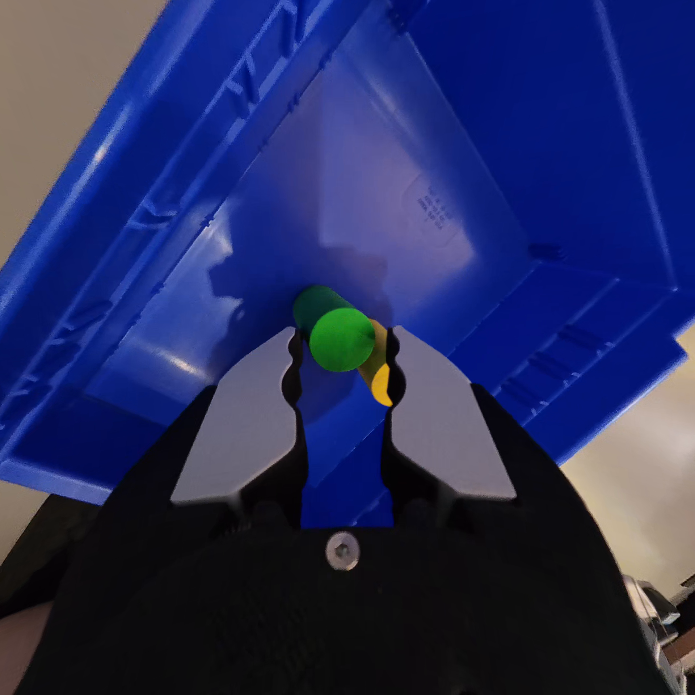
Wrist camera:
Let me know the depth of the point at (x=664, y=158). (Unit: millimeters) 111 mm.
Please tell me whether the point at (x=684, y=216) or the point at (x=384, y=271) is farther from the camera. The point at (x=384, y=271).
Quick one: the point at (x=165, y=156) nearer the lens than the point at (x=578, y=414)? Write 1 for yes and 0 for no. 1
What's the distance from my viewpoint to the point at (x=495, y=75), in millimeters? 128 mm.
What's the distance to the point at (x=605, y=247) from the camera position, in millimeters? 164 mm.
So how far is the point at (x=495, y=75) from the point at (x=664, y=158), in millimeters? 76 mm.
